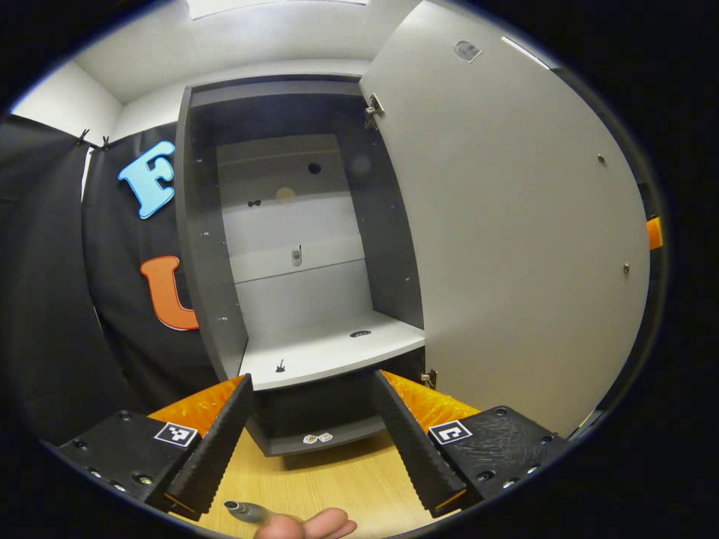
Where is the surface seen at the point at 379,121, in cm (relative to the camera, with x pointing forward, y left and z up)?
(39.5, -5.5, 33.3)

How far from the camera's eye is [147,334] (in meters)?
0.549

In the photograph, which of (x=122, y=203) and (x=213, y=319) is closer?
(x=213, y=319)

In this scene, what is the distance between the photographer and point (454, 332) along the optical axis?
0.348 m

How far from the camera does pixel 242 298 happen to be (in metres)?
0.524

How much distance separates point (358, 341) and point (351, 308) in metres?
0.196

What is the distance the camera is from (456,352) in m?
0.347

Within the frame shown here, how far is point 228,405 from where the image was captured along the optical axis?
88 millimetres

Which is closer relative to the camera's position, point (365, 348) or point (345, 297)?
point (365, 348)

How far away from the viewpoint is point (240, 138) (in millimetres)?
496

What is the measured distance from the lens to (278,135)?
55.1 centimetres

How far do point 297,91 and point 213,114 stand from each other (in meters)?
0.176

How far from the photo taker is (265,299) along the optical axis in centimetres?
54.5

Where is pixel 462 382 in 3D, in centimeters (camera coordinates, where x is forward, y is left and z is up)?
(33.2, -18.0, -20.6)

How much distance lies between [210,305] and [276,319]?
0.279 metres

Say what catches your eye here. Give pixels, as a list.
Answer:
- table (320,486)

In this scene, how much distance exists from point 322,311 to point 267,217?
0.308 meters

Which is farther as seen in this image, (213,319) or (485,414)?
(213,319)
